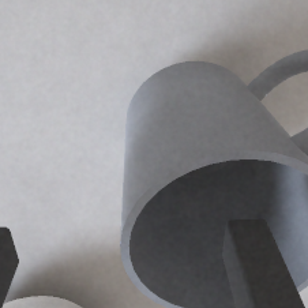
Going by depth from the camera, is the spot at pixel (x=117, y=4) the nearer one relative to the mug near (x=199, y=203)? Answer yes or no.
Yes.
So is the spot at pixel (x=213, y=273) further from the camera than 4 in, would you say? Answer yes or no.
Yes.
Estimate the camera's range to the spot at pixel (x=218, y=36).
About 17.1 cm.
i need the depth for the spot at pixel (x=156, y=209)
The spot at pixel (x=156, y=209) sits about 17.5 cm away.
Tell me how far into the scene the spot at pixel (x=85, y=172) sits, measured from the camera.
The spot at pixel (x=85, y=172) sits about 21.2 cm away.
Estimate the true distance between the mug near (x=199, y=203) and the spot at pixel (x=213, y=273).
They're about 4.6 cm apart.
